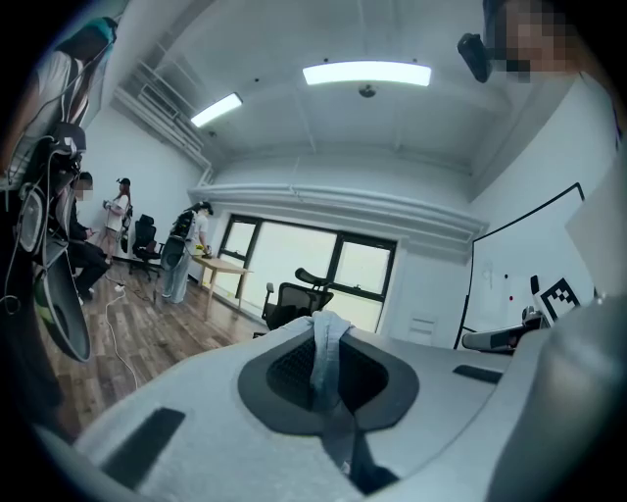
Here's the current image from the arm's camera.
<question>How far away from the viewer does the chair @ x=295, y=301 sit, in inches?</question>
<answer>49.6 in</answer>
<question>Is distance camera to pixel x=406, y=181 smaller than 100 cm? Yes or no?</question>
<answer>no</answer>
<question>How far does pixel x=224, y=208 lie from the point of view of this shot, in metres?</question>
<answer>2.836 m</answer>
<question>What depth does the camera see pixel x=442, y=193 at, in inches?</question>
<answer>65.6 in</answer>
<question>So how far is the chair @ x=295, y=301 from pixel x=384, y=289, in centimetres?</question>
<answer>139.9 cm</answer>
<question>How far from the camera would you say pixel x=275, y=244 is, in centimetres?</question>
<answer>266.7 cm</answer>
